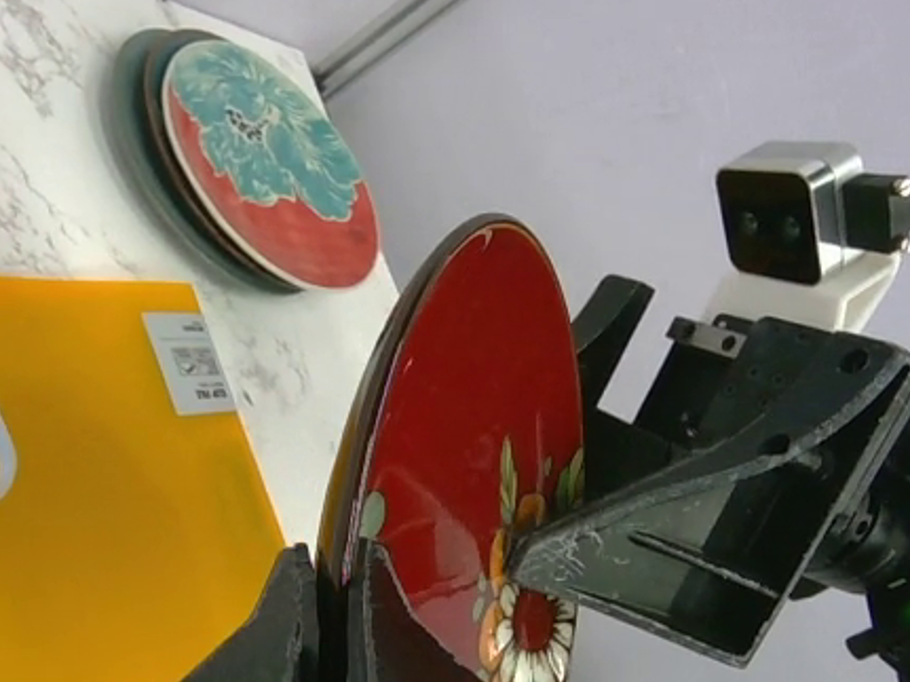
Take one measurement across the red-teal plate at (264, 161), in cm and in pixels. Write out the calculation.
Physical size ≈ 21.3 cm
Opposite edges: (183, 47), (354, 286)
Size in pixels = sqrt((354 - 183)^2 + (286 - 47)^2) = 294 px
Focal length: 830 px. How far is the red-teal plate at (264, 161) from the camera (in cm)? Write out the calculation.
Distance = focal length * physical size / size in pixels = 830 * 21.3 / 294 = 60.1 cm
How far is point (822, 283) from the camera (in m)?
0.28
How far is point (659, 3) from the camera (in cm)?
71.8
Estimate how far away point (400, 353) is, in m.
0.14
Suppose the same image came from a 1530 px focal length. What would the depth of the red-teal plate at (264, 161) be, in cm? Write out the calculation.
Distance = focal length * physical size / size in pixels = 1530 * 21.3 / 294 = 110.8 cm
